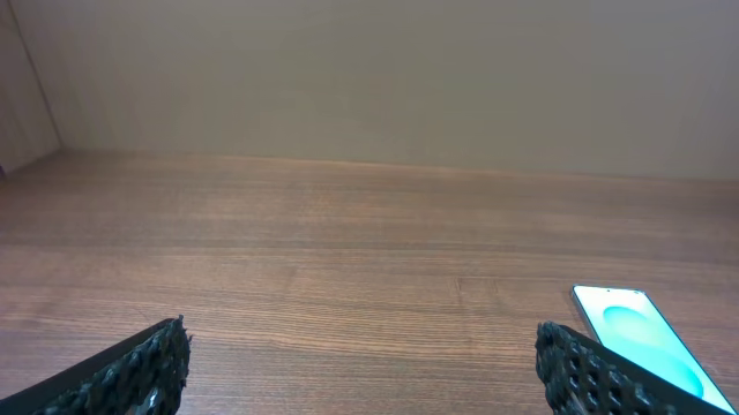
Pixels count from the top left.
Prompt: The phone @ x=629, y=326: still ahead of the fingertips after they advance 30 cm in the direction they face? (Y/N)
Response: N

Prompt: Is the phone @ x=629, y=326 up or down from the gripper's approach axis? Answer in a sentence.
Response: The gripper should go down.

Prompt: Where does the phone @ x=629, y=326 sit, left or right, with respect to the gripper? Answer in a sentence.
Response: Measured against the claw, the phone @ x=629, y=326 lies right.

